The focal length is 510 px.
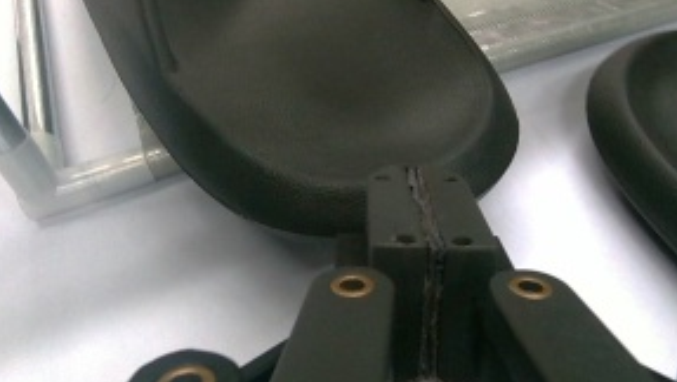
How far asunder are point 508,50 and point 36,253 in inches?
6.65

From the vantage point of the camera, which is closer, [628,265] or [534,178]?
[628,265]

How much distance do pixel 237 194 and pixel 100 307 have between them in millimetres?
58

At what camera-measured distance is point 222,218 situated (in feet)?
0.505

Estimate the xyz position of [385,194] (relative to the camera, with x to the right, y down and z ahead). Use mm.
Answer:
(9, 1, 96)

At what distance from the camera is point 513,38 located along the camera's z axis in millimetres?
194

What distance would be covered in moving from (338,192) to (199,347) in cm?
5.6

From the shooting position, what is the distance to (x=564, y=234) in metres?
0.145

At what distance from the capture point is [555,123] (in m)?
0.174

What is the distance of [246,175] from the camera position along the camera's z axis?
10.8 centimetres

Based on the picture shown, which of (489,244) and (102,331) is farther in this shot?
(102,331)

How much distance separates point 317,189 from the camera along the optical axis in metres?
0.107

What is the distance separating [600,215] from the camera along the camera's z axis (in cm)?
14.9

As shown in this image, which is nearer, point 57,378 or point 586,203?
point 57,378

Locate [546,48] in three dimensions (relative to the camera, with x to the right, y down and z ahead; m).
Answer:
(0.080, -0.055, 0.193)

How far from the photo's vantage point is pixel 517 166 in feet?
0.533

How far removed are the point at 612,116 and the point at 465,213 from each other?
0.088 meters
